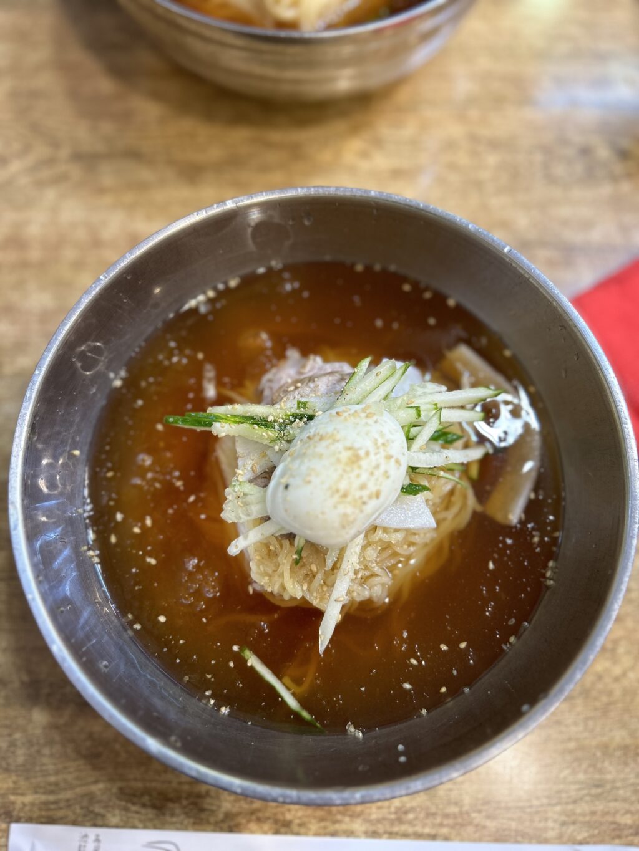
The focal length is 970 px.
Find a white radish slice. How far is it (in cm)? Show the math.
Pixel: (517, 454)
Edges: (465, 345), (518, 520)
Apparent span = sqrt((518 - 465)^2 + (520 - 345)^2) = 183 px
True span ≈ 6.4 cm
Distance = focal length * true span / apparent span = 970 * 6.4 / 183 = 33.9 cm
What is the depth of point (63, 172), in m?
0.416
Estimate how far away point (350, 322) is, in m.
0.358
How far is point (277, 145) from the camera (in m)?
0.420
